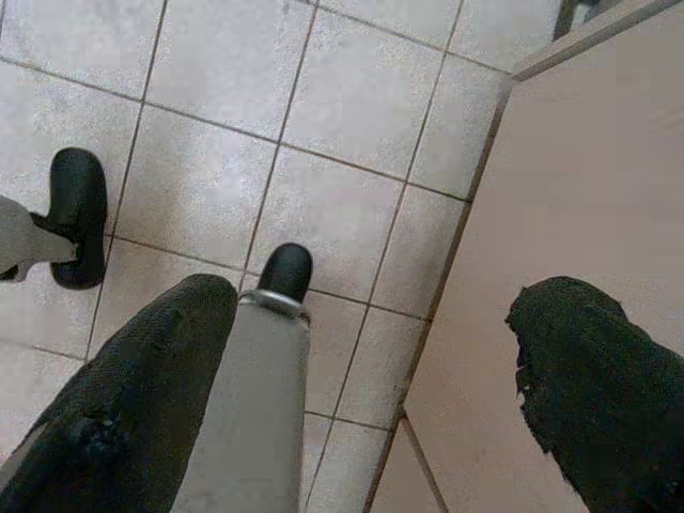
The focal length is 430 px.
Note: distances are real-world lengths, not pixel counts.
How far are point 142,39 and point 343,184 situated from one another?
0.329 m

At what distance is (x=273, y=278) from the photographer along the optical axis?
616 millimetres

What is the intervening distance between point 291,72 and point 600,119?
0.397 metres

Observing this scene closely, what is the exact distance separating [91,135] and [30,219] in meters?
0.188

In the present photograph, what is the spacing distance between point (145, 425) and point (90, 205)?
61.9cm

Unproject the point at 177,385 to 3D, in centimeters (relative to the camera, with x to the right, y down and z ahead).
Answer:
(-2.7, 2.2, 7.2)

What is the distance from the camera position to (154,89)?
0.585 m

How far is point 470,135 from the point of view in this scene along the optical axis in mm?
631

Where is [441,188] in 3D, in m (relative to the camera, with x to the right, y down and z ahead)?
(0.147, -0.093, 0.639)

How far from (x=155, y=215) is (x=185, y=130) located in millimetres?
126

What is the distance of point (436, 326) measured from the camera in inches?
22.86

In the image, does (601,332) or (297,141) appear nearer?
(601,332)

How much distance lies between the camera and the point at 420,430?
21.69 inches

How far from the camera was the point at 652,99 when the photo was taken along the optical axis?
11.90 inches

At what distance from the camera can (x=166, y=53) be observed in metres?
0.579

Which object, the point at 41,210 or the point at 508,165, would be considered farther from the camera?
the point at 41,210

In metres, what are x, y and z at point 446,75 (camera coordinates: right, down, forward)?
(0.148, -0.252, 0.615)

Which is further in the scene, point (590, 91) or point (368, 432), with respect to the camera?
point (368, 432)

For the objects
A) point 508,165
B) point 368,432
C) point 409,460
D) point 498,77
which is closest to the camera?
point 508,165

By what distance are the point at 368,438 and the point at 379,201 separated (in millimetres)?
380

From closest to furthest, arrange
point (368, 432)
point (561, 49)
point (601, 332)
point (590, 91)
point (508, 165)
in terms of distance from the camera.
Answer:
point (601, 332) → point (590, 91) → point (561, 49) → point (508, 165) → point (368, 432)

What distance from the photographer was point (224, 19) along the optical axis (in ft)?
1.903

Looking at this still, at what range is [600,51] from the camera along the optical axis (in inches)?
14.63
